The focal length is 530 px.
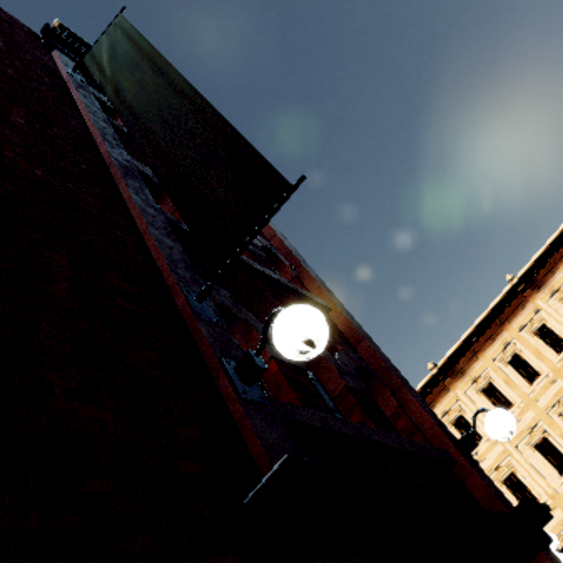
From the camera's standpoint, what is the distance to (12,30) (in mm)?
7320

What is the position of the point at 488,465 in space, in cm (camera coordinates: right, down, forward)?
(794, 702, 1963)

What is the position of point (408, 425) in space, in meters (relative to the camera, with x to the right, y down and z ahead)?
(1.31, 1.46, 5.37)

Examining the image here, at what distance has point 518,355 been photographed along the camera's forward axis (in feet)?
67.0

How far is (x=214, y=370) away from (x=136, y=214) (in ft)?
6.06

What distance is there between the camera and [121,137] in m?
6.99

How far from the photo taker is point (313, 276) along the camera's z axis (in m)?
7.27

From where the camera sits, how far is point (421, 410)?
5.43m

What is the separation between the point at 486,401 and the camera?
67.7 feet

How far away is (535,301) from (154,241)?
1994cm

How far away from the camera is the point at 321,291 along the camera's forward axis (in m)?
7.02

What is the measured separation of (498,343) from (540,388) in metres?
2.57

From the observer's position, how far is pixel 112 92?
618 cm

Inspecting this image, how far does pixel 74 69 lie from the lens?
289 inches

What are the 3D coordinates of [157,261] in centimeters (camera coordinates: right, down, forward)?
(-83, -15, 400)
